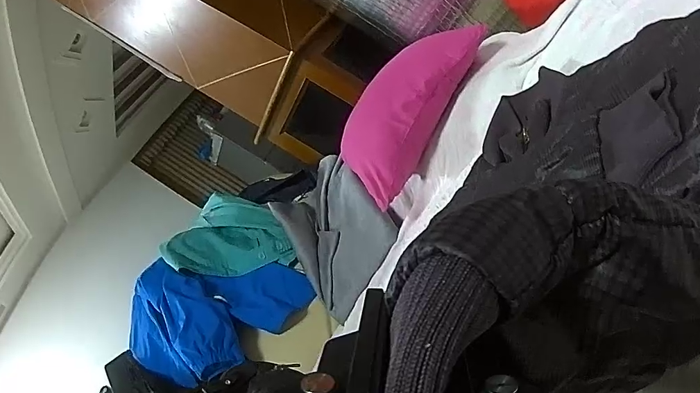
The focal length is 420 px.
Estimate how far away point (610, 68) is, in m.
0.407
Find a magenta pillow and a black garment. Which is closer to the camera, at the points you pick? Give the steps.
Magenta pillow: at (393, 121), depth ~ 78.8 cm
Black garment: at (601, 283), depth ~ 11.9 cm
Compare the depths: 11.9 < 78.8
Closer: black garment
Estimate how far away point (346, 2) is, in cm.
116.9
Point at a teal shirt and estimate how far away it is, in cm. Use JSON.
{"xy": [234, 237], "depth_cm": 102.0}
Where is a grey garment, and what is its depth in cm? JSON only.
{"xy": [343, 237], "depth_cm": 96.4}
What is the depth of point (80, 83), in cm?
255.2
